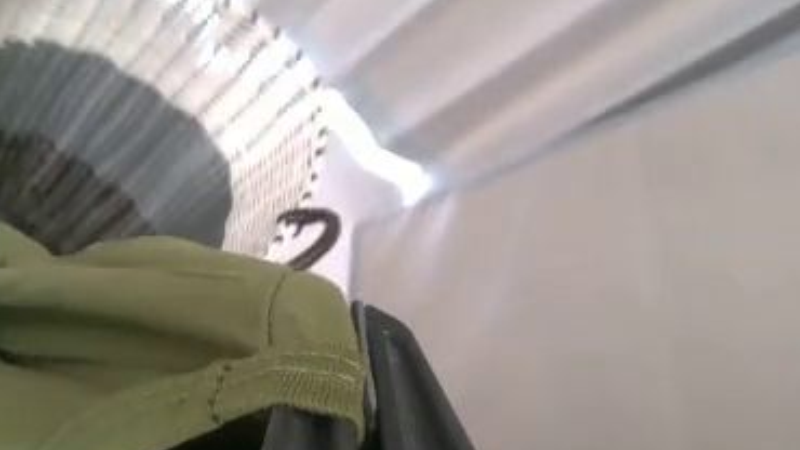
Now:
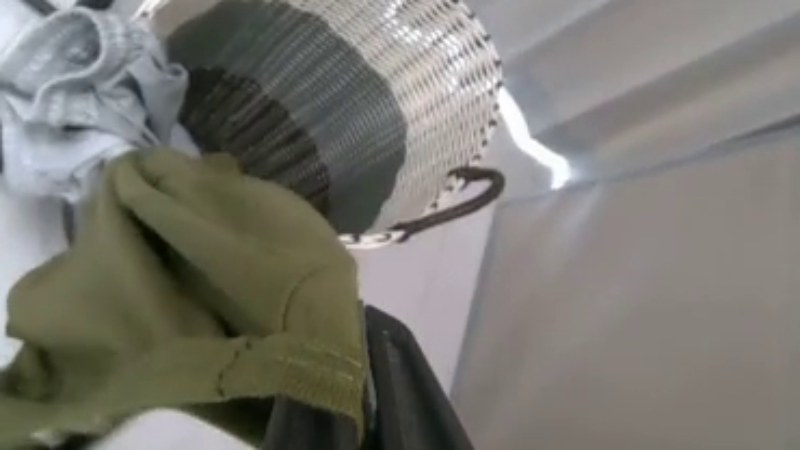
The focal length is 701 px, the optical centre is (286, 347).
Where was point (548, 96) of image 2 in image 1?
[386, 105]
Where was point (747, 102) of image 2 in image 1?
[580, 91]
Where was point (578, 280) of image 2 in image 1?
[449, 297]
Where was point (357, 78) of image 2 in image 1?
[163, 119]
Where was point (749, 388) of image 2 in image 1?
[642, 389]
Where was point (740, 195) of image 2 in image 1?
[593, 186]
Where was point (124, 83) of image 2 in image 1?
out of view
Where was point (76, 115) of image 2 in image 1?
out of view
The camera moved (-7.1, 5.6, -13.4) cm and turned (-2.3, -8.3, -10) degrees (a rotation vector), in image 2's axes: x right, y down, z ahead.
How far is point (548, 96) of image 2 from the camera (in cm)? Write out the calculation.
Same point in image 1: (386, 105)
Lens distortion: small
With the camera's turn undone = (386, 105) rotated by (2.3, 8.3, 10) degrees = (540, 95)
Parallax in x = 540 - 548 = -8 px, too small to triangulate
Depth by eye: about 143.2 cm
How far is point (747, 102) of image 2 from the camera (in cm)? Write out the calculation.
Same point in image 1: (580, 91)
Lens distortion: too large to triangulate
Depth by eye: about 124.4 cm
